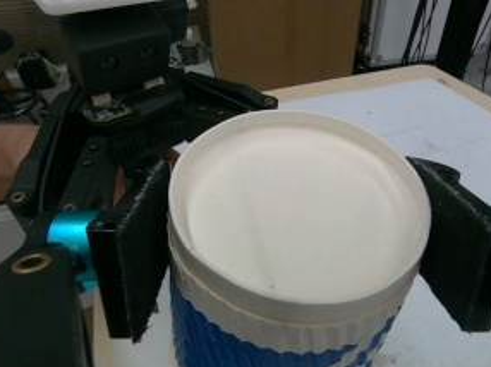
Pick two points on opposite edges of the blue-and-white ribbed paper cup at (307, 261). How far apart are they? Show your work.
Actual size ~ 5.1 cm
Opposite edges: (174, 261), (418, 261)
Size in the image = 418 - 174 = 244 px
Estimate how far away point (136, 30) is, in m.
0.161
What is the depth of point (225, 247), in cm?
7.8
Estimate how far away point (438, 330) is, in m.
0.270
